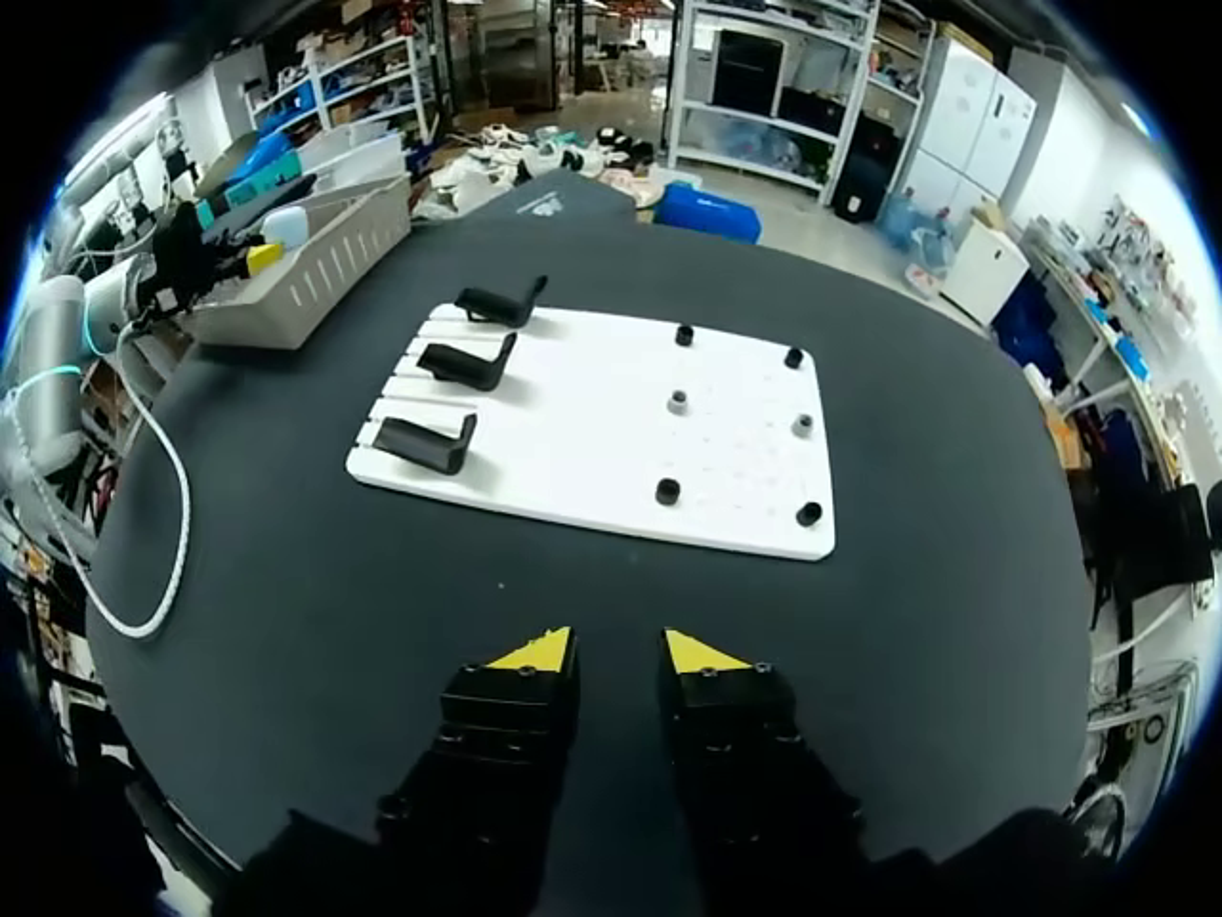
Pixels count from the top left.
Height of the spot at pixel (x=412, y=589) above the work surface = 0.0 cm
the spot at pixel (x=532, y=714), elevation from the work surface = 11.5 cm
